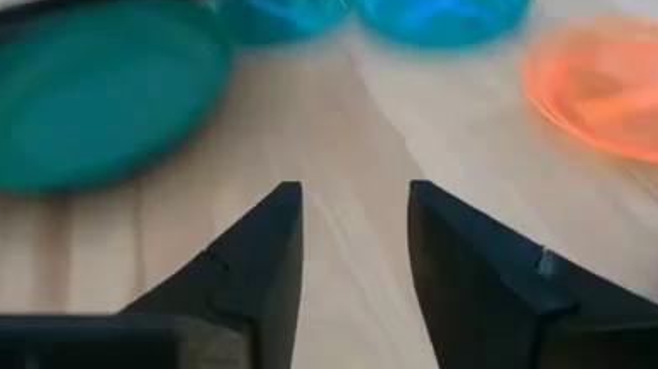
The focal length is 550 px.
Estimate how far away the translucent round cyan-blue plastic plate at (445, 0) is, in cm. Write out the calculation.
Real span ≈ 14.9 cm
Edges: (362, 0), (529, 0)
Apparent span = 529 - 362 = 167 px
Depth = focal length · real span / apparent span = 550 · 14.9 / 167 = 49.1 cm
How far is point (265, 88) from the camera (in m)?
0.461
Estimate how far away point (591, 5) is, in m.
0.480
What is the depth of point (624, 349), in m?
0.045
